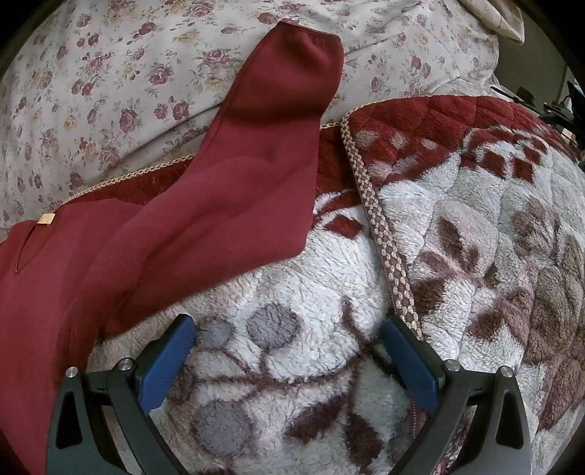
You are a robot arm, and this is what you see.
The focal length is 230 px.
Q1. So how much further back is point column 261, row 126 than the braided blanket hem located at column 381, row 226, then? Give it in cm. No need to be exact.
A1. About 6 cm further away.

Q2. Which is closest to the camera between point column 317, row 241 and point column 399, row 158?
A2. Point column 317, row 241 is closer.

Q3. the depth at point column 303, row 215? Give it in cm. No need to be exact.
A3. 15 cm, roughly.

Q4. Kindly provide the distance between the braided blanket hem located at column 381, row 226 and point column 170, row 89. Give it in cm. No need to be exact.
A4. Best guess: 24 cm.

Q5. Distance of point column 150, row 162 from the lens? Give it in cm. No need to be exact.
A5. It's 20 cm away.

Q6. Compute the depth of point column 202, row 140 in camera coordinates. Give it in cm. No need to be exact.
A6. It's roughly 21 cm from the lens.

